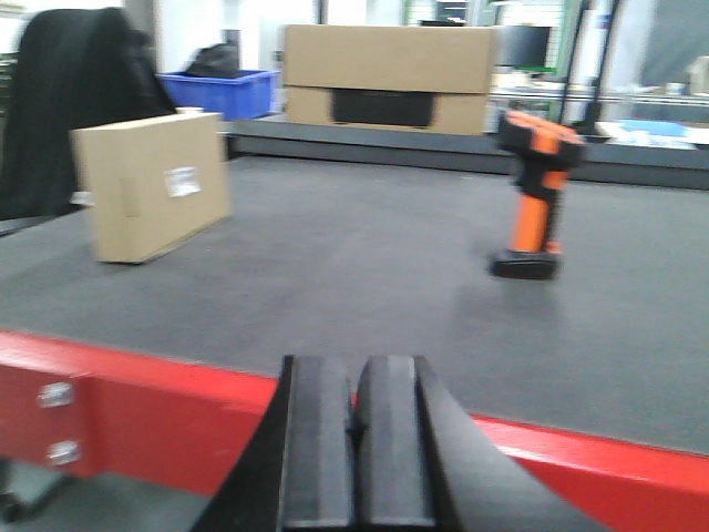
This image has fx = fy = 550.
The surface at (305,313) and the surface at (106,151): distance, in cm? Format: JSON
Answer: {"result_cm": 27.1}
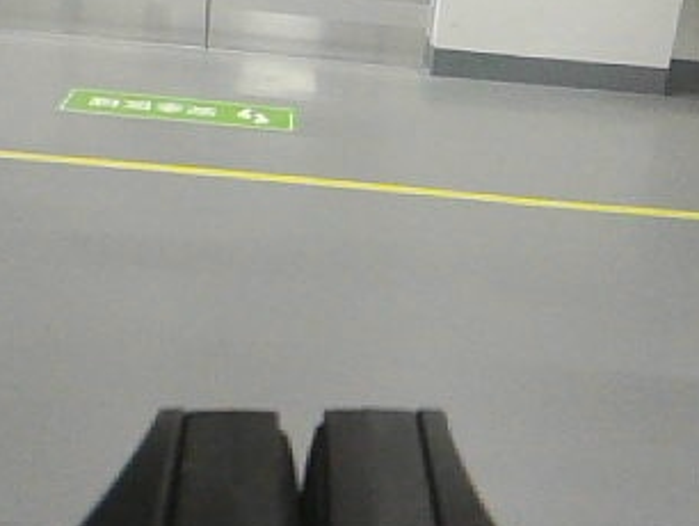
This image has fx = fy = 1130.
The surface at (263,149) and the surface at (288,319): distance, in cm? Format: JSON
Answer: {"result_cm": 112.3}
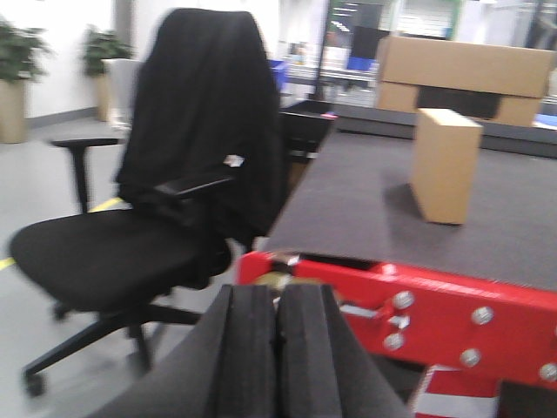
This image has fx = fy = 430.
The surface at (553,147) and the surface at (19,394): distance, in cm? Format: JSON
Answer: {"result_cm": 166.4}
